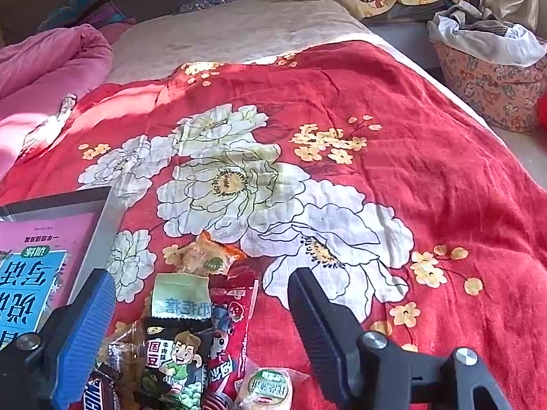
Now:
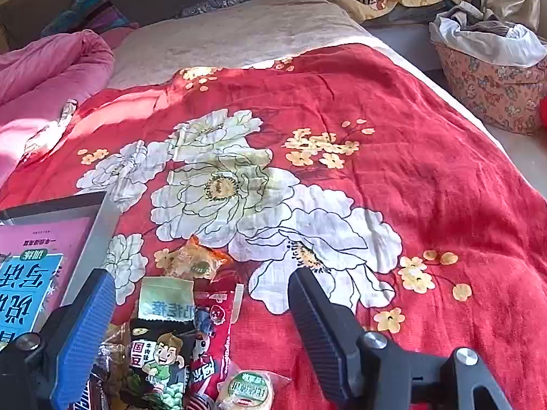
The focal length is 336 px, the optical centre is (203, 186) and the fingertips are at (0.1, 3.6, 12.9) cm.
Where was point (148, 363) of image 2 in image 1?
[166, 363]
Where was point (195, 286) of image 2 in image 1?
[211, 282]
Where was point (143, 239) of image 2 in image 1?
[151, 235]
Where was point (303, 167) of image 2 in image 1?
[312, 162]
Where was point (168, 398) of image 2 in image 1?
[186, 398]
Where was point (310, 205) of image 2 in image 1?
[322, 200]
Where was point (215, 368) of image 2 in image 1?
[233, 366]
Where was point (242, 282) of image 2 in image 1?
[257, 278]
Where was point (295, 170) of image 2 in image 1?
[304, 165]
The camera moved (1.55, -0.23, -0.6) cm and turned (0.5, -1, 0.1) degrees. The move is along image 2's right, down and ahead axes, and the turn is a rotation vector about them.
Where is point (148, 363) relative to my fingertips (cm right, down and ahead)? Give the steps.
In image 1: (166, 363)
Lens distortion: too large to triangulate
Estimated depth ≈ 19.2 cm
Right of the camera ≈ -3.5 cm
Down from the camera ≈ 11.3 cm
Offset = (right, down, depth) − fingertips = (-3.5, 11.3, 19.2) − (0.1, 3.6, 12.9) = (-3.6, 7.7, 6.3) cm
Would the fingertips close on that exact spot? no
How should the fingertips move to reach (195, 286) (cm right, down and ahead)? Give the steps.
In image 1: (211, 282)
Lens distortion: small
With the camera's turn undone = (211, 282) rotated by (-0.5, 1, -0.1) degrees = (217, 285)
Shift in x = 217 − 195 = 22 px
Pixels from centre = 217 − 203 = 14 px
Depth = (focal length × move right − pixels from centre × move ahead) / shift = (336 × 1.55 − 14 × (-0.6)) / 22 = (520.8 − (-8.4)) / 22 = 529.2 / 22 = 24.1 cm
Right of the camera ≈ -0.6 cm
Down from the camera ≈ 7.3 cm
Offset = (right, down, depth) − fingertips = (-0.6, 7.3, 24.1) − (0.1, 3.6, 12.9) = (-0.7, 3.7, 11.2) cm
Would the fingertips close on that exact spot? no
